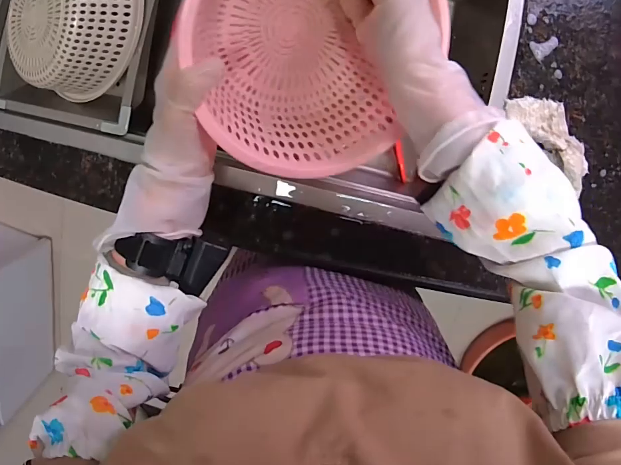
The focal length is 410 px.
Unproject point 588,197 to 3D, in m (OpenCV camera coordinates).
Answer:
(0.392, -0.039, 0.478)

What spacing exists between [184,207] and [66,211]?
139.3 cm

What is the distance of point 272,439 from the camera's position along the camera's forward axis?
202mm

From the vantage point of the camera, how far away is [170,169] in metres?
0.309

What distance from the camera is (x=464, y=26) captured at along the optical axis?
0.573 metres

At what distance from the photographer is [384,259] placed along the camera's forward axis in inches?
20.02

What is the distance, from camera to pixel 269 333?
37.2 cm

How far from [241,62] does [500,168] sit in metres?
0.258

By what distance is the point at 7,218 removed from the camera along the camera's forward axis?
132.6cm

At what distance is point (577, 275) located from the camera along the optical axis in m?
0.257

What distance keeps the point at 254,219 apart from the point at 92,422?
0.306 m

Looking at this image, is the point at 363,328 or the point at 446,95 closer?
the point at 446,95

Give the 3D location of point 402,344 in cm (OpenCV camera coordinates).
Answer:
(8.3, 10.3, 35.4)

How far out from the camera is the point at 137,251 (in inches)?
12.57

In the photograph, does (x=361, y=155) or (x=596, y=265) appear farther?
(x=361, y=155)

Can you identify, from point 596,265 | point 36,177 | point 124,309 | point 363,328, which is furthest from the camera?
point 36,177

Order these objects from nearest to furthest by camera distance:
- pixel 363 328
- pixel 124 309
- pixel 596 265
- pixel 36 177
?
pixel 596 265 → pixel 124 309 → pixel 363 328 → pixel 36 177

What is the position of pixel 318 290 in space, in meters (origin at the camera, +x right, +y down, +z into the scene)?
(0.008, 0.061, 0.425)

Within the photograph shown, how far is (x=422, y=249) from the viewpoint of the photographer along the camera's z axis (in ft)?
1.629

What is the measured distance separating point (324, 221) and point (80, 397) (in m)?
0.332

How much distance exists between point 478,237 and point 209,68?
0.242 metres

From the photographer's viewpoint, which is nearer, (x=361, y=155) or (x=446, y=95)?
(x=446, y=95)

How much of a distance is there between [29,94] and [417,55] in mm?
531
